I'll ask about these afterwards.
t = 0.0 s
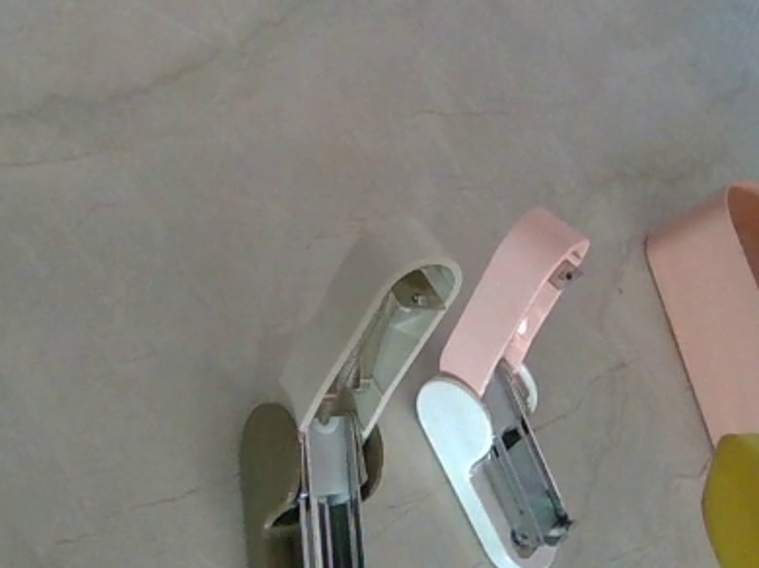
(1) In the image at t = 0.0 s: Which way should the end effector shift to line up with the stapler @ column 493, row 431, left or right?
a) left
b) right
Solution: b
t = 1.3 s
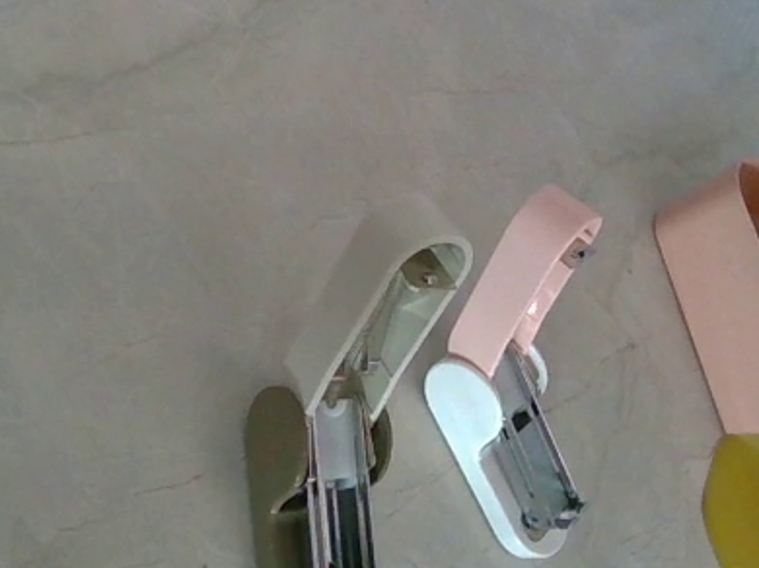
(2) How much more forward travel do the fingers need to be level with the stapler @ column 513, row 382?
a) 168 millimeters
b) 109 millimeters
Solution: b
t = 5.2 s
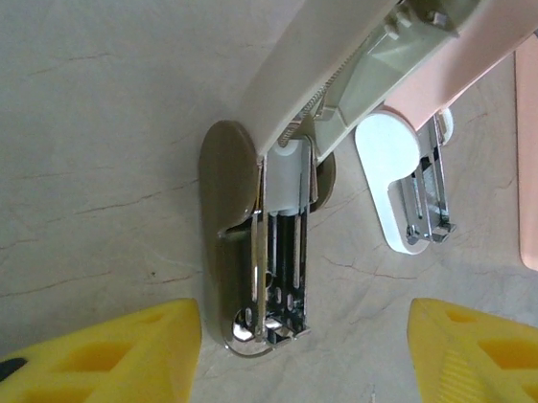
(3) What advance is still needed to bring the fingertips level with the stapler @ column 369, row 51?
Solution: 10 millimeters
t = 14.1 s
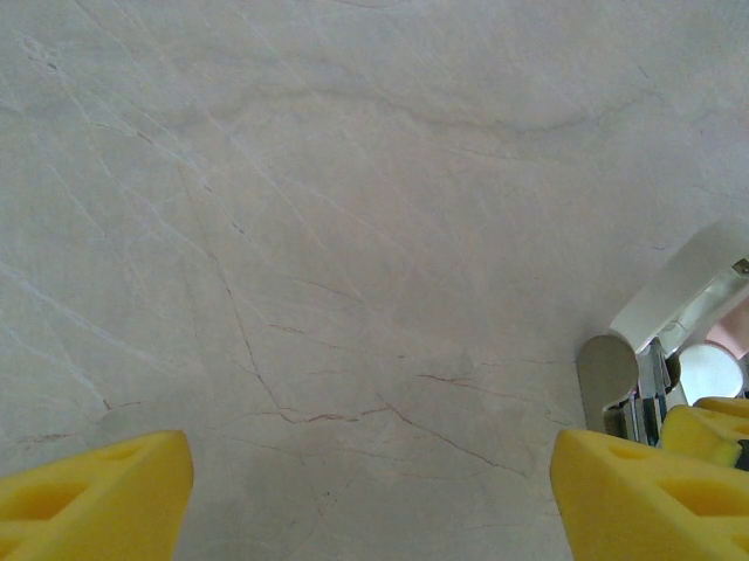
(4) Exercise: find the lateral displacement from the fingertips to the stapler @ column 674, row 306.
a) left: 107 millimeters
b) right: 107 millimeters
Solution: b
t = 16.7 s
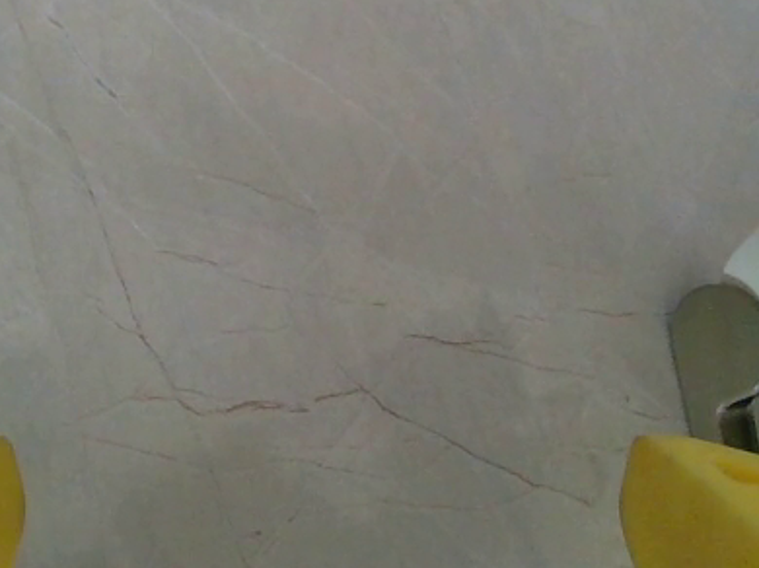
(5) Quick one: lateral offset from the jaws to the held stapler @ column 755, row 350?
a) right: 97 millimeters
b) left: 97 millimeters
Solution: a
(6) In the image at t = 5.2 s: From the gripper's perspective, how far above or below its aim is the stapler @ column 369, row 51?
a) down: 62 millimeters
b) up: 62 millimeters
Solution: b
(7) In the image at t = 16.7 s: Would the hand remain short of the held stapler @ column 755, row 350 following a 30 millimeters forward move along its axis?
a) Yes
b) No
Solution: a
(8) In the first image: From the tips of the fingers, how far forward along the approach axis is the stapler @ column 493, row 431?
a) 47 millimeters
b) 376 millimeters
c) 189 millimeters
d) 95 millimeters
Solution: d
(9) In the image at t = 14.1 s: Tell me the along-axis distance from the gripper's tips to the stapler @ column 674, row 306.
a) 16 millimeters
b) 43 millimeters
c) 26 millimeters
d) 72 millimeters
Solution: d
